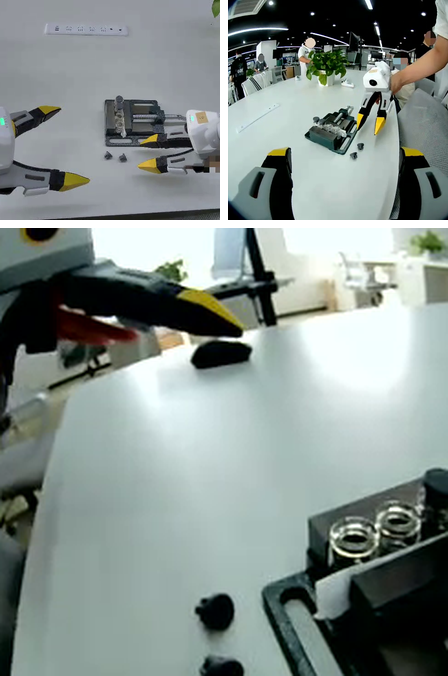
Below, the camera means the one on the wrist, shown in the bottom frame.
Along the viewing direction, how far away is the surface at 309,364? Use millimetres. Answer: About 516 mm.
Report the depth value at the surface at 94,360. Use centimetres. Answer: About 339.7 cm.
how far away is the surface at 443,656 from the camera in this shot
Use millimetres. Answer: About 114 mm.
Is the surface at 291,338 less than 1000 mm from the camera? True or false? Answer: True.
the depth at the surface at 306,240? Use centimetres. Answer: About 415.5 cm.
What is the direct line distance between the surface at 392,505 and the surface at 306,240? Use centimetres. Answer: About 487.2 cm.
